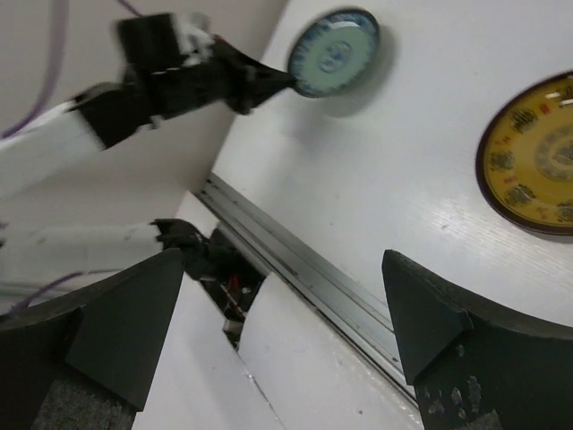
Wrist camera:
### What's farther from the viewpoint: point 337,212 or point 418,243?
It's point 337,212.

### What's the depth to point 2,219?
The depth is 26.0 in.

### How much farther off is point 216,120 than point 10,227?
About 14.6 in.

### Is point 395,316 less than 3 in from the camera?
No.

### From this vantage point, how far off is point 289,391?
18.1 in, roughly.

